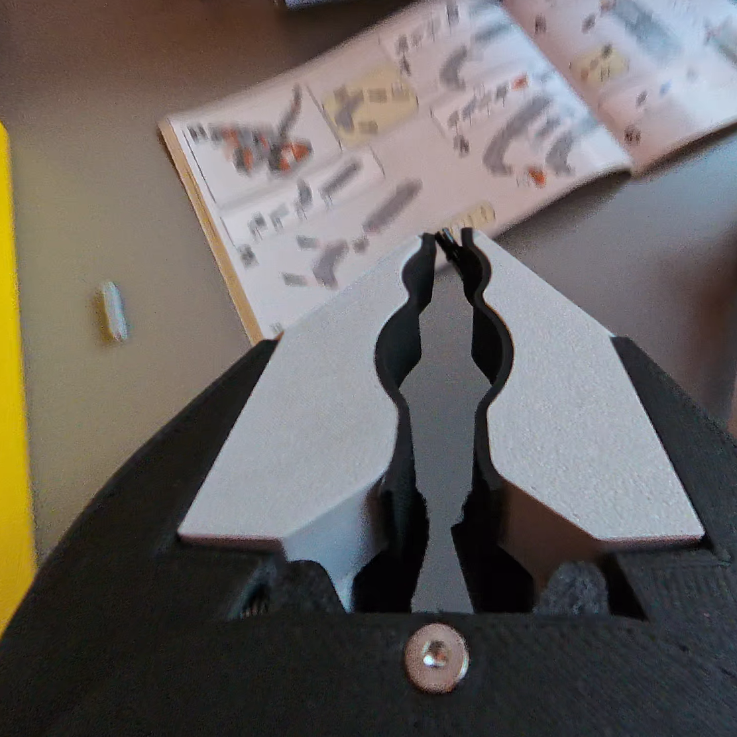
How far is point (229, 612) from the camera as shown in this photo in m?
0.066

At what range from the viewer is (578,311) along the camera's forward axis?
9.6cm

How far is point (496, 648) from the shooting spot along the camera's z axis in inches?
2.14

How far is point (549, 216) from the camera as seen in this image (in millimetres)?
214

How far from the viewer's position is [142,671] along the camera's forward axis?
59 mm
